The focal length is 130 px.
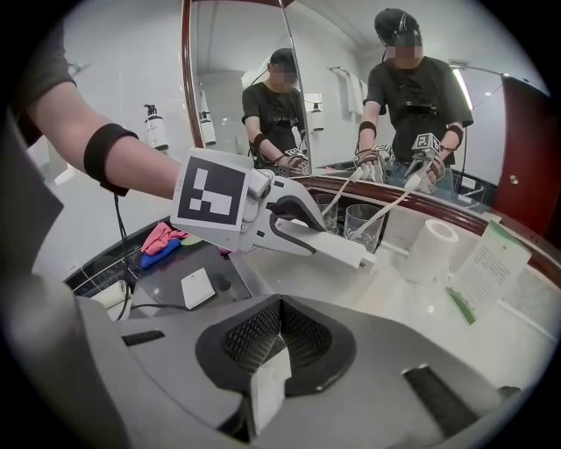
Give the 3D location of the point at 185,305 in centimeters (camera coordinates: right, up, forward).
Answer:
(-19.3, -15.7, 20.7)

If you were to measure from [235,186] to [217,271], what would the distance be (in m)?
0.25

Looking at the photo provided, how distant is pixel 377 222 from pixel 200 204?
0.29 meters

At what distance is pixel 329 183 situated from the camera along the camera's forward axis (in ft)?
1.09

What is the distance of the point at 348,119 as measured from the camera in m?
0.84

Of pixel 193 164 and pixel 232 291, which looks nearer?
pixel 193 164

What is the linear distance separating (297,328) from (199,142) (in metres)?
0.57

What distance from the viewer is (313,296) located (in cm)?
16.6

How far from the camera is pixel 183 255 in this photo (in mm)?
353

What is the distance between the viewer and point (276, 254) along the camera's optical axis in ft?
0.83

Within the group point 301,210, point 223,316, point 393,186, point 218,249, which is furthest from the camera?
point 218,249

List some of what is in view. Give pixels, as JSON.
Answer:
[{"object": "small packet", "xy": [266, 390]}]

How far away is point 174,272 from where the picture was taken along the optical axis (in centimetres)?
29.3

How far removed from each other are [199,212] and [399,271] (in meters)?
0.33

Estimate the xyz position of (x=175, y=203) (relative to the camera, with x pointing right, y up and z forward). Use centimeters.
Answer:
(-8.4, 1.9, 8.7)

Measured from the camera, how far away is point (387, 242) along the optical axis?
0.27 metres

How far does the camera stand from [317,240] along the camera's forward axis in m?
0.20

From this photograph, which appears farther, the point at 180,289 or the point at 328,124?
the point at 328,124
